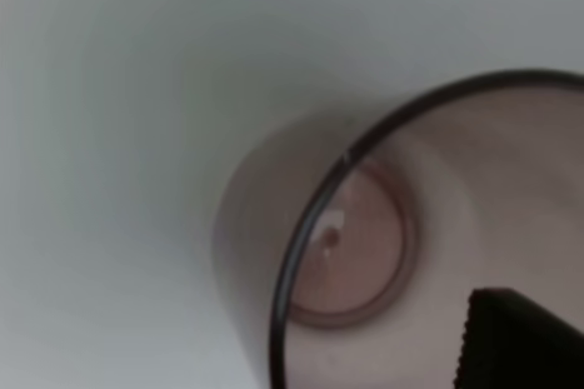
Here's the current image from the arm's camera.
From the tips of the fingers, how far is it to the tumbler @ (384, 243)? 8.7 cm
